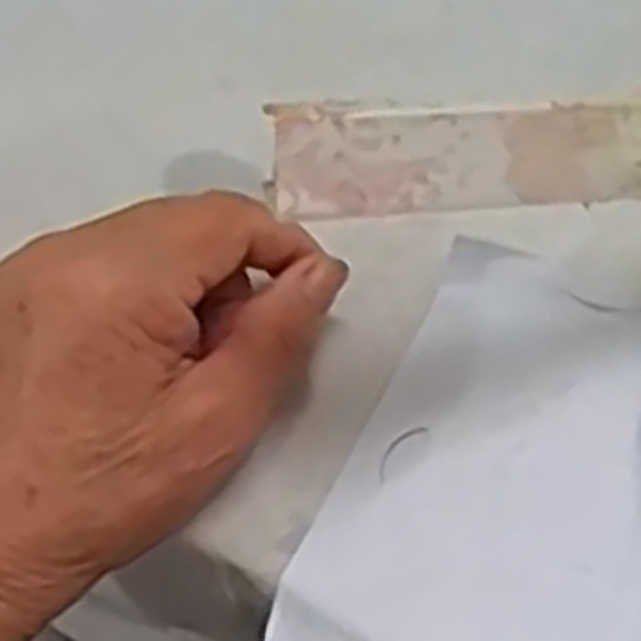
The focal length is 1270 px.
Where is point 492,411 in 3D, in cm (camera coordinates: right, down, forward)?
(4.7, 2.5, 34.2)

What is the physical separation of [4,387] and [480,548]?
0.125 m

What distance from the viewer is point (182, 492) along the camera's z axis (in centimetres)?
32.7

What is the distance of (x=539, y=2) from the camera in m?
0.446

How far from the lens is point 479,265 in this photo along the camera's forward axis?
14.38 inches

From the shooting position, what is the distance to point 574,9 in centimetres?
44.4

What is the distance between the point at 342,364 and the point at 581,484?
0.080 meters

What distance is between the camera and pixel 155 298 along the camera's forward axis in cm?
31.9

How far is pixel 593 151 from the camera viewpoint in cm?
29.0

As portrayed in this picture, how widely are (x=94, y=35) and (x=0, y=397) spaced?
7.11 inches

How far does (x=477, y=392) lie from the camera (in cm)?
34.8

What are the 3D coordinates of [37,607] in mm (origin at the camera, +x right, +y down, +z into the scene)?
(-69, 70, 322)

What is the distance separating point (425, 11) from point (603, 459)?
19.8cm

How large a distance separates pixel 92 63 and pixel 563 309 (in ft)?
0.641

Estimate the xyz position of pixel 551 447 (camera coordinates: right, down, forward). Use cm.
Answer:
(6.1, 3.4, 33.1)

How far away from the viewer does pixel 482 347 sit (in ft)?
1.165

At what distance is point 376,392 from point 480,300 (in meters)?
0.040

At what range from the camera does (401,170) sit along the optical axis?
28.2 centimetres
